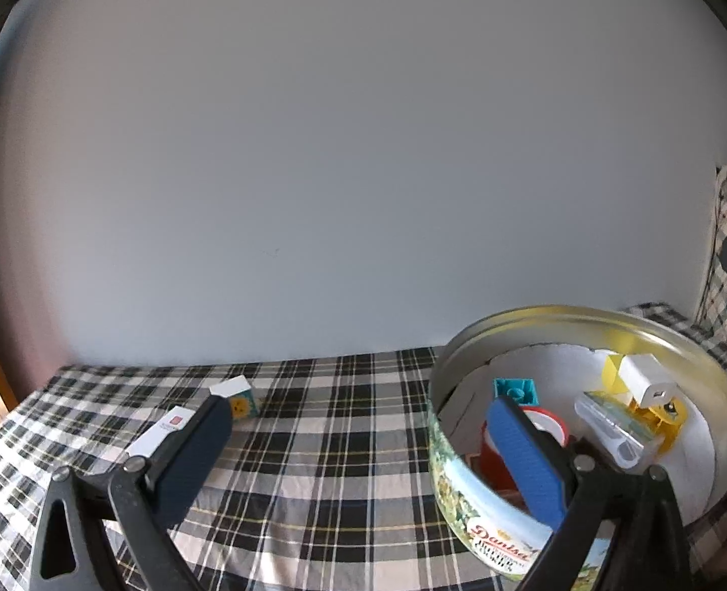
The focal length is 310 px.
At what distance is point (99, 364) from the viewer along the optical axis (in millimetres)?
377

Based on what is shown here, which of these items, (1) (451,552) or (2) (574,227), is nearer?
(1) (451,552)

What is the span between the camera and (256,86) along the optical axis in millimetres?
271

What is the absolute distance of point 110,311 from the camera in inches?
13.84

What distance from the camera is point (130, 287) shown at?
342 millimetres

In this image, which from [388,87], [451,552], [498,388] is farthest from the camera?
[388,87]

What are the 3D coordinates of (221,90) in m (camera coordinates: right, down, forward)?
(-0.161, -0.239, 0.270)

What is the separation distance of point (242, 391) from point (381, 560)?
0.188 m

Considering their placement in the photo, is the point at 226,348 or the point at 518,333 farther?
the point at 226,348

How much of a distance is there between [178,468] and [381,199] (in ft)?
0.986

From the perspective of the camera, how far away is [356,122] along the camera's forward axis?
288mm

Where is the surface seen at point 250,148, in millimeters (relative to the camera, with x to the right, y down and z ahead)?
(-122, -162, 295)

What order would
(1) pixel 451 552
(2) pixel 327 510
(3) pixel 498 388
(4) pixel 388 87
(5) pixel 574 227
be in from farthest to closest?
1. (5) pixel 574 227
2. (4) pixel 388 87
3. (3) pixel 498 388
4. (2) pixel 327 510
5. (1) pixel 451 552

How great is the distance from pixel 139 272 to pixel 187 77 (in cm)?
26.3

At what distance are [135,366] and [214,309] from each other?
0.634 feet

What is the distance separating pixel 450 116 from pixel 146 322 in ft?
1.531

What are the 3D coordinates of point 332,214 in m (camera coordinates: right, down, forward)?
(-0.033, -0.086, 0.319)

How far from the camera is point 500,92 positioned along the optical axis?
0.889 ft

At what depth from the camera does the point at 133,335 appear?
1.184ft

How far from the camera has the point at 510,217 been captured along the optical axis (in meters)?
0.318

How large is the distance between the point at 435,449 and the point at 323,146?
11.54 inches

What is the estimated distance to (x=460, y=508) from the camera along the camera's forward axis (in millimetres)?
125

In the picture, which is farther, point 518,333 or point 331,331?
point 331,331
